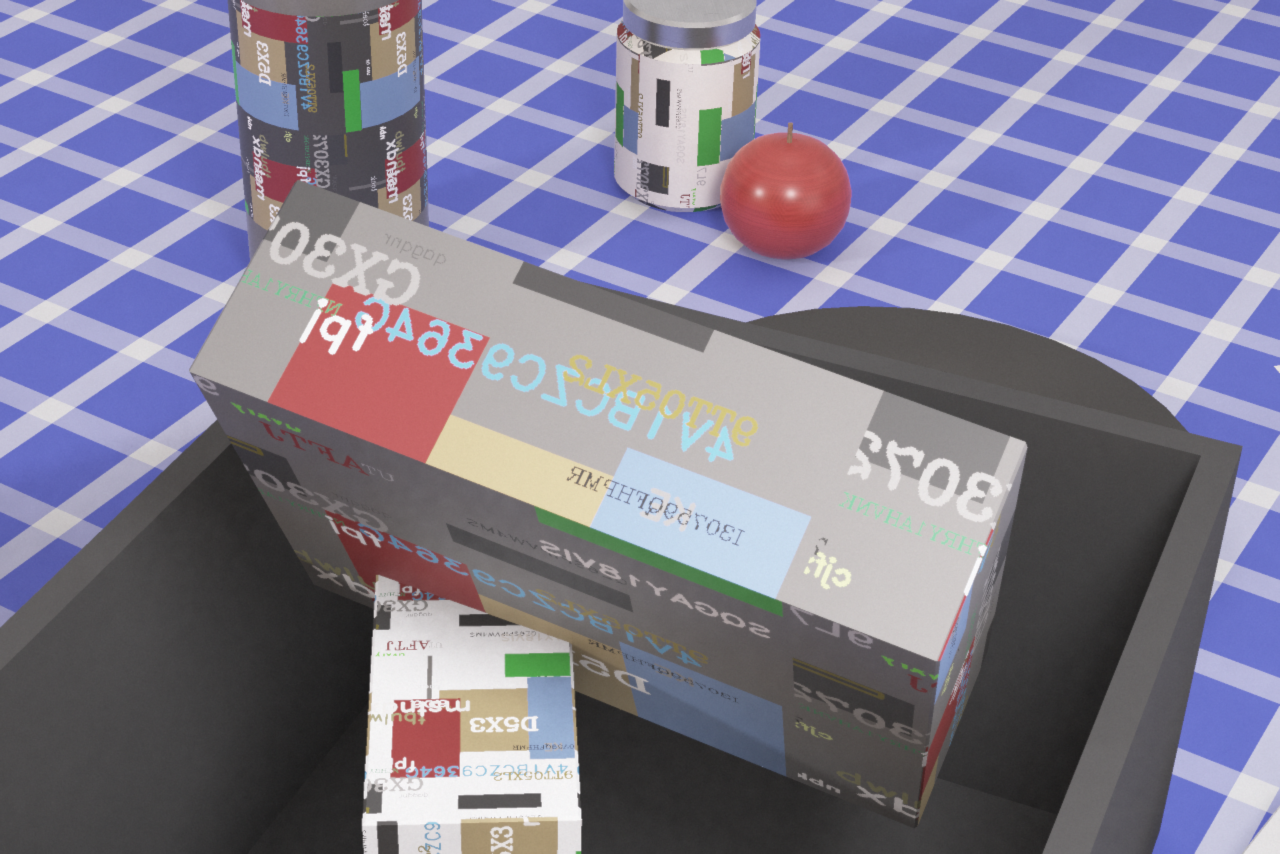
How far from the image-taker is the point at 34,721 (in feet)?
2.116

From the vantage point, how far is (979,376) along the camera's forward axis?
3.426ft

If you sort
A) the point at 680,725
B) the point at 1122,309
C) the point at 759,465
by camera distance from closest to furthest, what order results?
the point at 759,465, the point at 680,725, the point at 1122,309

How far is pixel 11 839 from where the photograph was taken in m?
0.649

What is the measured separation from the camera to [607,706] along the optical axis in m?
0.864

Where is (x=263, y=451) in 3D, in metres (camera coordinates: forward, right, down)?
(0.620, -0.102, 0.007)

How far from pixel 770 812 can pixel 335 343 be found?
31.0cm

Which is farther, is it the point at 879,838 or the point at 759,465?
the point at 879,838

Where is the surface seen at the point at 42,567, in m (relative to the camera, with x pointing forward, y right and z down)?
(0.929, -0.243, 0.057)

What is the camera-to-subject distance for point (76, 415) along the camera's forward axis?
1.018m

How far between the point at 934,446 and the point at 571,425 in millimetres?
90

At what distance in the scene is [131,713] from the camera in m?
0.696

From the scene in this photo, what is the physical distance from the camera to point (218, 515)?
2.348 feet

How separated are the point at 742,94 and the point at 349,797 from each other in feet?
1.548

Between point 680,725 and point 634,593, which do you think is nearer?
point 634,593

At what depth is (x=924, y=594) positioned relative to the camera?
54.5 centimetres

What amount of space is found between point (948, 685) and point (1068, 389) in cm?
46.2
